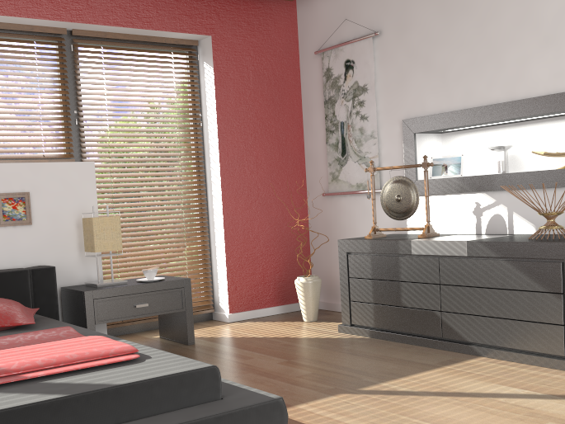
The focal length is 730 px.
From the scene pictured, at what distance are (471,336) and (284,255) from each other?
2.11 m

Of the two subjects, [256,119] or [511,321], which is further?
[256,119]

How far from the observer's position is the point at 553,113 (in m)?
4.09

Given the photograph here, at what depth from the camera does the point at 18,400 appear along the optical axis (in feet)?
7.31

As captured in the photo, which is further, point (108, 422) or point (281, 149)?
point (281, 149)

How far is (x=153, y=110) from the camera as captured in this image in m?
5.28

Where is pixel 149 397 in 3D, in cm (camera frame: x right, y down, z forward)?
(-44, 62, 240)

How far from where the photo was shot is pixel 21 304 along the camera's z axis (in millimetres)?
3834

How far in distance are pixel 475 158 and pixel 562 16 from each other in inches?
43.5

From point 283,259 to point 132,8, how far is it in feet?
7.02

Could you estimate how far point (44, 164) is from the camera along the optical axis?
4.53 metres

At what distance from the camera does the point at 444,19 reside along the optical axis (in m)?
4.65

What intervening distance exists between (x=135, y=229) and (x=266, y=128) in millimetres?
1289

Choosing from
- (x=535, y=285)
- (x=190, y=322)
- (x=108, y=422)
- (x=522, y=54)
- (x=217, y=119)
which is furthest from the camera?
(x=217, y=119)

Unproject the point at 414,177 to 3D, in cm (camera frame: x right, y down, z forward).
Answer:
(88, -23, 490)

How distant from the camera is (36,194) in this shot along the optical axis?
14.7 ft

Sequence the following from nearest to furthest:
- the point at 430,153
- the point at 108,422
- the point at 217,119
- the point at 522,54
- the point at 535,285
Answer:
the point at 108,422 < the point at 535,285 < the point at 522,54 < the point at 430,153 < the point at 217,119

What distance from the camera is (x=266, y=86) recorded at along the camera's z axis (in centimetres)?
565

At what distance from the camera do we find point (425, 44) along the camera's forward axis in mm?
4790

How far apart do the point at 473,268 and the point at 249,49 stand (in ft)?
8.59

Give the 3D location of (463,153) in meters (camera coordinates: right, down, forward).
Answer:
(1.20, -0.39, 4.89)

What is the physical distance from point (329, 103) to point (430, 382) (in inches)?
108

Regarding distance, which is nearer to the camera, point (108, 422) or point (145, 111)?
point (108, 422)
